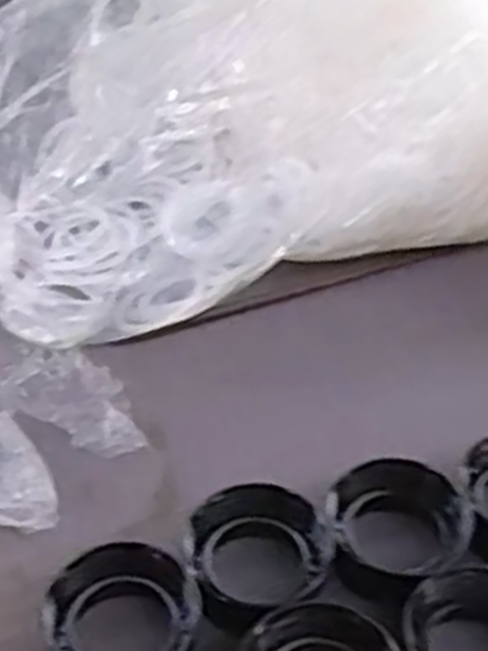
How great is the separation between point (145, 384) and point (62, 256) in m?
0.11

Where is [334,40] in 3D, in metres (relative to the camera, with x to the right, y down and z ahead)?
(0.054, -0.171, 0.600)

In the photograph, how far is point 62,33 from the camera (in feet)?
1.96

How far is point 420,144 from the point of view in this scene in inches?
22.08

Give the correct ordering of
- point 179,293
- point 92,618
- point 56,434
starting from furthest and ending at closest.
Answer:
point 179,293, point 56,434, point 92,618

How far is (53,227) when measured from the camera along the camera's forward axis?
62.5cm

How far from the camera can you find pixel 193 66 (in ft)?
1.79

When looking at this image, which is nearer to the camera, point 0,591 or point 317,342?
point 0,591

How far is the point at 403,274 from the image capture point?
0.64 metres

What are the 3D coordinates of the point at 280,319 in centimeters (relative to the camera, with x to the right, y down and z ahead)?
(2.3, -0.4, 61.5)

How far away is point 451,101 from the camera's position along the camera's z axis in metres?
0.56

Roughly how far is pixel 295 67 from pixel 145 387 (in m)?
0.21

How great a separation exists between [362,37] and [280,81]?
0.189 ft

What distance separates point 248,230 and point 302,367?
0.300 feet

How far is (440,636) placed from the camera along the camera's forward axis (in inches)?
18.09

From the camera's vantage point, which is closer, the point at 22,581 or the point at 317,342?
the point at 22,581

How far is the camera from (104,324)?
0.59m

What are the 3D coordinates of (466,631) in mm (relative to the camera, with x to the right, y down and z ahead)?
(102, 141, 459)

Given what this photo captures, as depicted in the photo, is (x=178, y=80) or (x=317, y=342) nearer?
(x=178, y=80)

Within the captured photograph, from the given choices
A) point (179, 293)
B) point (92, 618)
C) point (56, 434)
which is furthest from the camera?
point (179, 293)

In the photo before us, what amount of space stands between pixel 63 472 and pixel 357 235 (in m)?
0.22

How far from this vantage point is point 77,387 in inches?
21.76

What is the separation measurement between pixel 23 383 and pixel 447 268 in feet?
0.90
